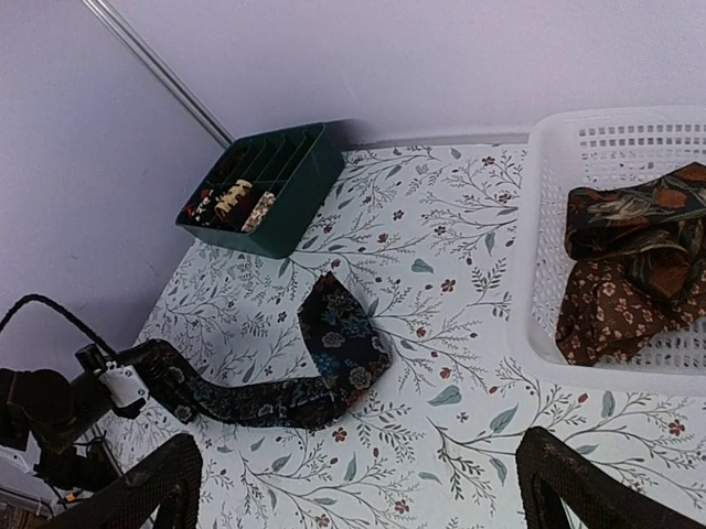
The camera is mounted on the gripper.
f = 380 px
- left-right and up-down from the tool axis to the white basket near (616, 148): 26.1 cm right, 6.2 cm up
- the white basket forward separation from the jaw tips along the approach axis: 25.8 cm
